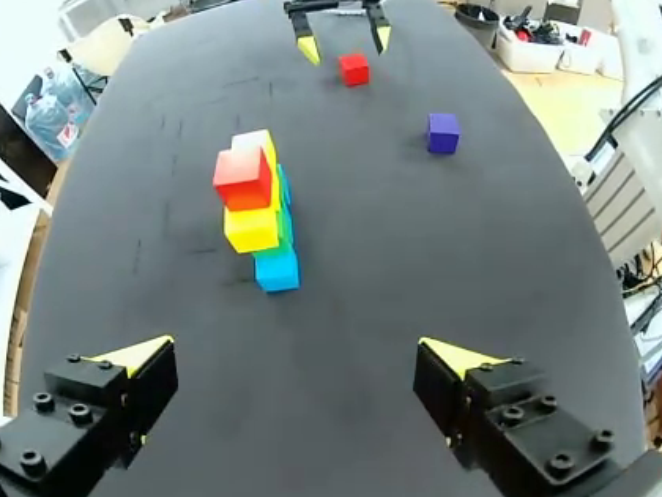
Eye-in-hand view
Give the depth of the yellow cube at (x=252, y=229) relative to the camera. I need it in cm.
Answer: 21.5 cm, roughly.
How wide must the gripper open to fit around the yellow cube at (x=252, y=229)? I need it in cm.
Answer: 3.6 cm
